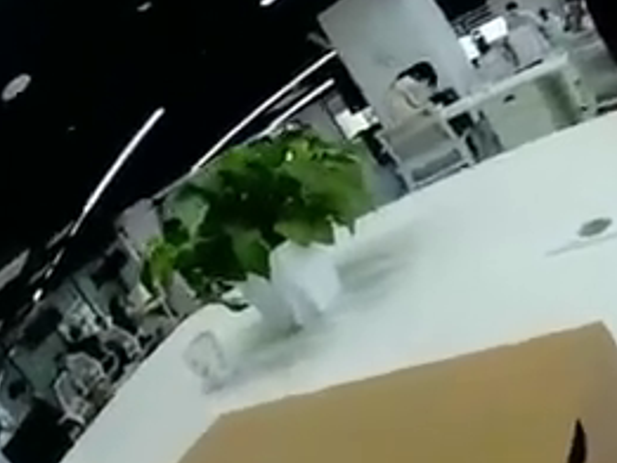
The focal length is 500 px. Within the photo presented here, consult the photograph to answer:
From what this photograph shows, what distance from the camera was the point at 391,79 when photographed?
5.519m

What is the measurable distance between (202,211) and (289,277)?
180 millimetres

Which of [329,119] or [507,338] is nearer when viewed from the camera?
[507,338]

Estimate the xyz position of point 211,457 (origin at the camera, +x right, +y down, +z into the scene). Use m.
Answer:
(-0.067, 0.135, 0.289)

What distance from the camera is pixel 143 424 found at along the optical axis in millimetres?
954

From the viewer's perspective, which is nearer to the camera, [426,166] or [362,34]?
[426,166]

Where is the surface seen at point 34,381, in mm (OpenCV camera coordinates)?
(-3328, 1440, 5088)

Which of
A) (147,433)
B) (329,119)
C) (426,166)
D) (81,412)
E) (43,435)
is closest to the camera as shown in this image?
(147,433)

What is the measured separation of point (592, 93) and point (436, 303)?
2808 mm

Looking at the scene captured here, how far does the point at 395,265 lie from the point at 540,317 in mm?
389

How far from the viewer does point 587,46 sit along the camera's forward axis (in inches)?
98.22

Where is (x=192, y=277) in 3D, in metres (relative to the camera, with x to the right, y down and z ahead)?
(-0.172, 0.060, 0.724)

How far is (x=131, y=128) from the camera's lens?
538.2 centimetres

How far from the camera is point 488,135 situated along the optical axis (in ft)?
10.943

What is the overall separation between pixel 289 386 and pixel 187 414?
0.284m

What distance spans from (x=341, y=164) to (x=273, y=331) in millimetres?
319

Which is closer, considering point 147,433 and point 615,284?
point 615,284

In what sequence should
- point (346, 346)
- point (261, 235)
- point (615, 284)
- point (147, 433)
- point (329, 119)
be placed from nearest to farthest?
point (615, 284), point (346, 346), point (261, 235), point (147, 433), point (329, 119)

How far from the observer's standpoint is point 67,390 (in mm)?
4978

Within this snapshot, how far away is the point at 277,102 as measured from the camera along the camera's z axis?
609.9cm

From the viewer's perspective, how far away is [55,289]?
18.581 feet

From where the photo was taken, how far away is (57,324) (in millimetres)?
5521

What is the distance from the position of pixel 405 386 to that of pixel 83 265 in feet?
21.064
